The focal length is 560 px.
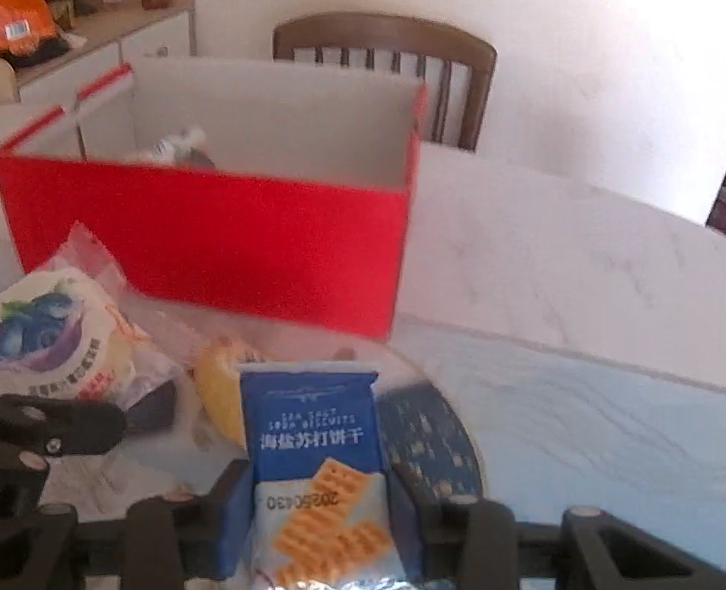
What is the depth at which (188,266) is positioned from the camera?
0.341m

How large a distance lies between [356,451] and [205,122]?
42.8 cm

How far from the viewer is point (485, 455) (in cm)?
29.6

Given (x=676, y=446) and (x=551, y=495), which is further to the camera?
(x=676, y=446)

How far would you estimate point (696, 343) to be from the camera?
39.4 cm

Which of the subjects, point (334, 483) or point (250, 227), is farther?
point (250, 227)

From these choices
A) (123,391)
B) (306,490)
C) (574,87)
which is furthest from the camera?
(574,87)

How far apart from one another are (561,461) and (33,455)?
0.894ft

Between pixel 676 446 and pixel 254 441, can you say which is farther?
pixel 676 446

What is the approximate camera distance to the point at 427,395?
0.327m

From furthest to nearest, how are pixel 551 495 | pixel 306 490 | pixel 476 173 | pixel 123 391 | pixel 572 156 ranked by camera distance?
1. pixel 572 156
2. pixel 476 173
3. pixel 551 495
4. pixel 123 391
5. pixel 306 490

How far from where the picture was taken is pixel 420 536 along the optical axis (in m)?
0.097

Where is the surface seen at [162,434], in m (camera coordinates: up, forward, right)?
(-0.074, 0.284, -0.108)

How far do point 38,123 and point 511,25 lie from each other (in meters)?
0.984

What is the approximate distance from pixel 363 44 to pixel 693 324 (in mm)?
884

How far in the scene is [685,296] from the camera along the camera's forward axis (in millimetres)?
442

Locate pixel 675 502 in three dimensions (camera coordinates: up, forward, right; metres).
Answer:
(-0.116, 0.277, 0.186)

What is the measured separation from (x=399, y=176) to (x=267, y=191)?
0.751 feet

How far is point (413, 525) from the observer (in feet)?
0.337

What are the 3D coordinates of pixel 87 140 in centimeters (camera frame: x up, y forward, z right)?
(13.5, 42.1, -22.9)

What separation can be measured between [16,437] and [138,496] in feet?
0.490

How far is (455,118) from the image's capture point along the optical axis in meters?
1.158

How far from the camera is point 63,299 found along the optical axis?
168 mm
